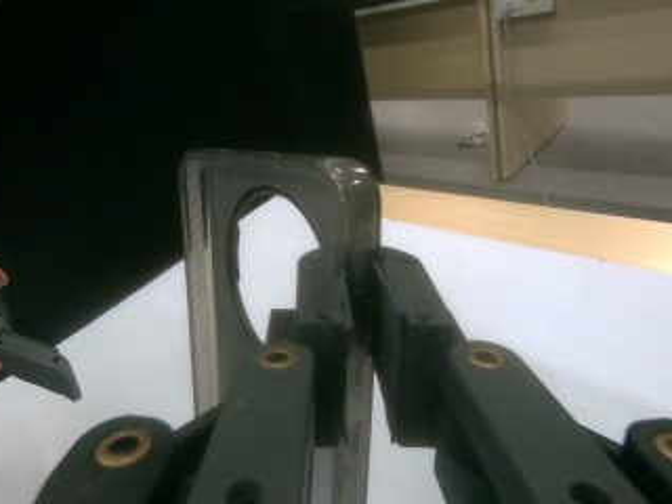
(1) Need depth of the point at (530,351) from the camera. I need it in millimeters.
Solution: 306mm.
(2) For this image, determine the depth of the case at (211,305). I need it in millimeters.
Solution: 160mm.
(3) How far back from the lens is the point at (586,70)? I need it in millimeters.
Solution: 1478mm.
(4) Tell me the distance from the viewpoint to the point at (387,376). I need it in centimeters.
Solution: 8.6cm.
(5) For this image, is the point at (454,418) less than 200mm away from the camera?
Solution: Yep.
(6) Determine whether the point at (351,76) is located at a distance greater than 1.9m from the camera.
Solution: Nope.
